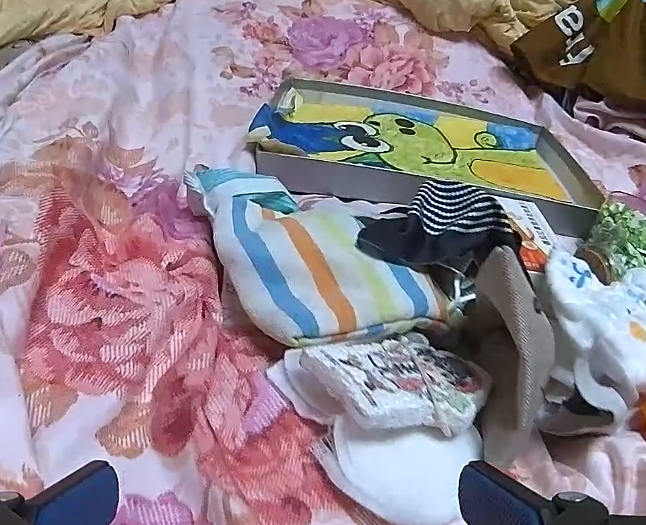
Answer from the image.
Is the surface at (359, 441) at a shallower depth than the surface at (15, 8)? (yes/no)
yes

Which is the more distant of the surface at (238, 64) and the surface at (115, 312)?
The surface at (238, 64) is farther.

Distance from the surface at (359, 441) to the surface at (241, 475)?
Roughly 5.0 centimeters in a straight line.

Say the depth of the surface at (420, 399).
About 21.2 centimeters from the camera.

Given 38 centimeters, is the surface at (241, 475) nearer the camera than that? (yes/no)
yes

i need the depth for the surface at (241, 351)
25.9 centimeters, roughly.

